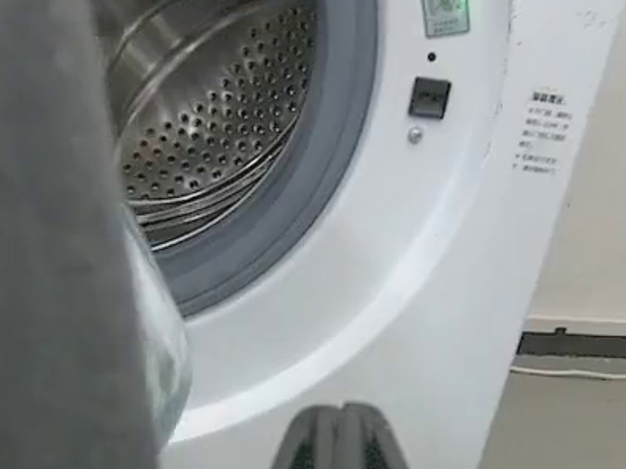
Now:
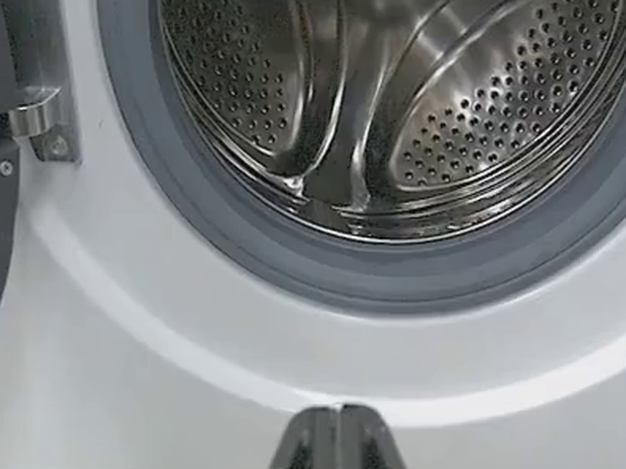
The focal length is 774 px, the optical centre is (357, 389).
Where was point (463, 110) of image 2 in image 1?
[183, 124]
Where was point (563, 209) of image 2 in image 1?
[240, 227]
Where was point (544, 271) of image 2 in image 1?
[226, 288]
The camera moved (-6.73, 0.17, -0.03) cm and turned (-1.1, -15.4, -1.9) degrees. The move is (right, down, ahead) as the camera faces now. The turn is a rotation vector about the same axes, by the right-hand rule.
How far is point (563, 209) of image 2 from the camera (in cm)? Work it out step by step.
Match in image 1: (240, 227)
Lens distortion: small
With the camera's turn undone = (240, 227) rotated by (1.1, 15.4, 1.9) degrees = (455, 212)
Disparity in x = 455 − 563 = -108 px
Pixels from centre = 455 − 357 = 98 px
Depth = (focal length × move right − pixels from centre × move ahead) / disparity = (774 × (-6.73) − 98 × (-0.03)) / (-108) = (-5209.02 − (-2.94)) / (-108) = -5206.08 / (-108) = 48.2 cm
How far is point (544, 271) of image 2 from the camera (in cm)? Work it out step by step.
Match in image 1: (226, 288)
Lens distortion: small
With the camera's turn undone = (226, 288) rotated by (1.1, 15.4, 1.9) degrees = (439, 273)
Disparity in x = 439 − 544 = -105 px
Pixels from centre = 439 − 357 = 82 px
Depth = (focal length × move right − pixels from centre × move ahead) / disparity = (774 × (-6.73) − 82 × (-0.03)) / (-105) = (-5209.02 − (-2.46)) / (-105) = -5206.56 / (-105) = 49.6 cm
